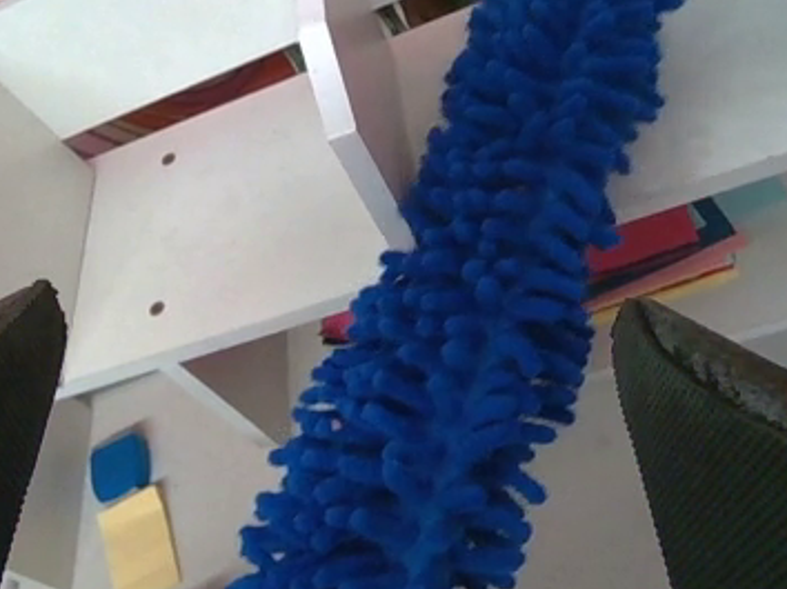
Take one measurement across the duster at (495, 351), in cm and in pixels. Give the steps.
Real size ≈ 8.0 cm
Opposite edges: (357, 298), (581, 384)
Size in the image = √((581 − 357)² + (384 − 298)²) = 240 px
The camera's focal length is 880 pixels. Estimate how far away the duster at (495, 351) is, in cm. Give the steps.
Depth = focal length × real size ÷ size in the image = 880 × 8.0 ÷ 240 = 29.3 cm
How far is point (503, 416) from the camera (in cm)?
26.1
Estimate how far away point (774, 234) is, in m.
0.444
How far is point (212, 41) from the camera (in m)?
0.432
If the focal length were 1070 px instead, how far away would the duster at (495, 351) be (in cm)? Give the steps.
Depth = focal length × real size ÷ size in the image = 1070 × 8.0 ÷ 240 = 35.7 cm
